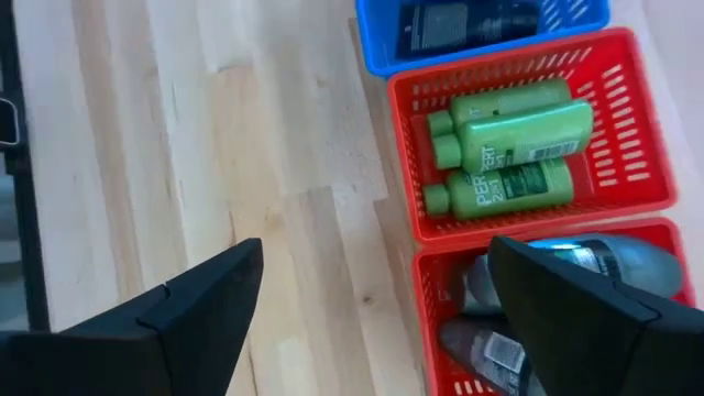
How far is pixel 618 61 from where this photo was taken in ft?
0.740

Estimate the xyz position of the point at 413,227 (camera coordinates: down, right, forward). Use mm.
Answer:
(18, 39, 223)

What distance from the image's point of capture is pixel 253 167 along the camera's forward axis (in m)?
0.303

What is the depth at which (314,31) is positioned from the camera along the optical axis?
0.307 metres

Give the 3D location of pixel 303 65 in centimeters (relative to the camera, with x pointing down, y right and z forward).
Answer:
(-11.3, -4.0, 30.5)

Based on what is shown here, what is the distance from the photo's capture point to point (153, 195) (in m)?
0.314

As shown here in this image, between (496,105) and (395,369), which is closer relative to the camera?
(496,105)

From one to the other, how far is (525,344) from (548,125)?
177mm

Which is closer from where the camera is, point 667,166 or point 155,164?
point 667,166

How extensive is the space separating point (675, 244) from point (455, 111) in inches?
5.98

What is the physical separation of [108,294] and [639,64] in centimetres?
43.3

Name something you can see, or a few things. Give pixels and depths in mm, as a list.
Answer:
- red basket (637, 121): 219 mm

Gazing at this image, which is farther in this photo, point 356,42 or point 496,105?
point 356,42

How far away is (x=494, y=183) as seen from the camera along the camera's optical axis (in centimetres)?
24.5

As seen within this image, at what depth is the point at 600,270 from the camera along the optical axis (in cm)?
19.3

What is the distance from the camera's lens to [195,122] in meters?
0.314

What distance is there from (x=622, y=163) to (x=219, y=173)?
30.1 cm

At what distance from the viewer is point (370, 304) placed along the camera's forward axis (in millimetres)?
280
